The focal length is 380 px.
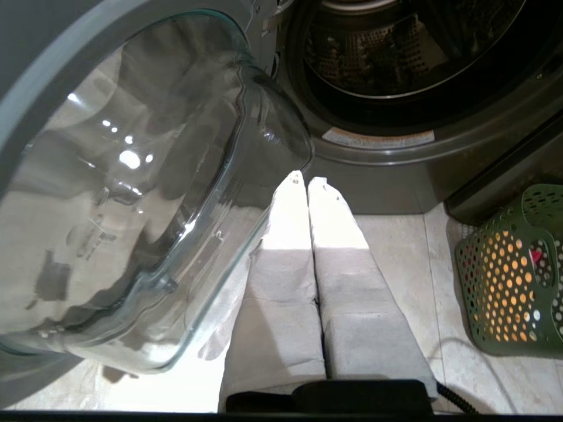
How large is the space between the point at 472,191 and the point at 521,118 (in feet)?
1.05

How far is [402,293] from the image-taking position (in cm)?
100.8

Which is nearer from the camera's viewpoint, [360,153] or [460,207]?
[360,153]

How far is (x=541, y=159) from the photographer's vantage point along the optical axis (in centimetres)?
82.9

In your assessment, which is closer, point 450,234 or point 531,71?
point 531,71

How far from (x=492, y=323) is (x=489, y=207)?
0.30 m

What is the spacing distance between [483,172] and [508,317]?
349 millimetres

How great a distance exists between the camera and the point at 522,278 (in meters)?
0.81

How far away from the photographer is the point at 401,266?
1042 millimetres

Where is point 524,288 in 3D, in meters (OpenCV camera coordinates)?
(0.504, 0.160, 0.797)

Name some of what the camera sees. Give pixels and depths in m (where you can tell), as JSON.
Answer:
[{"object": "open door", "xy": [101, 193]}, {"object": "green laundry basket", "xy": [552, 275], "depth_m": 0.759}]

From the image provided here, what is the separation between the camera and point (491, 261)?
0.91m

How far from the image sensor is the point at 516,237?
0.82m

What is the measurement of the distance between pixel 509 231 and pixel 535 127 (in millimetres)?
225

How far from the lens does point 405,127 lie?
2.490ft

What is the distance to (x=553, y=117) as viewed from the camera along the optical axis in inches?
29.84

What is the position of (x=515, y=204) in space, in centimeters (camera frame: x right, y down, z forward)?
(50.6, -1.4, 83.2)
